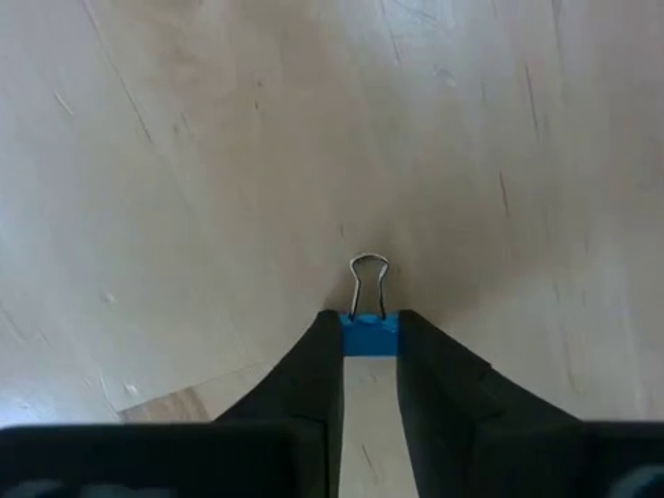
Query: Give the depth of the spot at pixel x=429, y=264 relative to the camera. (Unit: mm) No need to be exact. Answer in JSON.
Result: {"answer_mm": 112}
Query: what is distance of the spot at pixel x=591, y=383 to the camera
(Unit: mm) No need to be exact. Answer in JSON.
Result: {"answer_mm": 124}
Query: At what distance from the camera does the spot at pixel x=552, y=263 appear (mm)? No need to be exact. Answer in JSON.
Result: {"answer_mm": 112}
